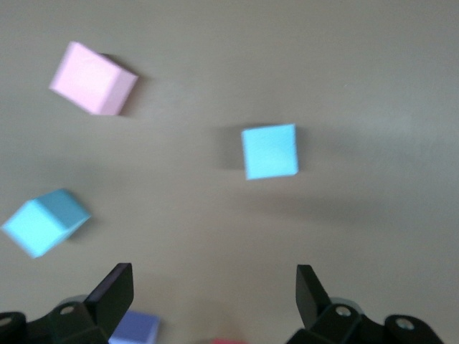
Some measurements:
### Hey, how wide's the light blue block seen at 270,146? Tell me briefly.
Best guess: 61 mm.

### What distance separates the light blue block seen at 270,146 from the purple cube seen at 138,327? Tell me briefly.
Best guess: 342 mm.

### Which one is less deep in the scene, the purple cube seen at 138,327 or the pink block seen at 88,79? Tell me briefly.
The pink block is the nearer one.

